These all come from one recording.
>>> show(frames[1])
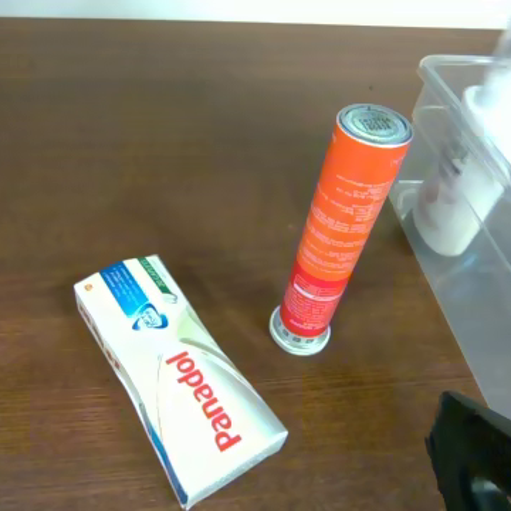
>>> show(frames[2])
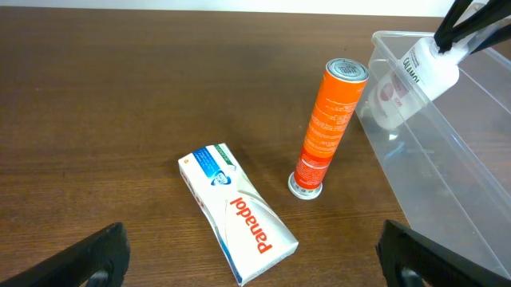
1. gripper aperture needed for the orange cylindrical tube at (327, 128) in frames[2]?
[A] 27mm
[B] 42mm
A
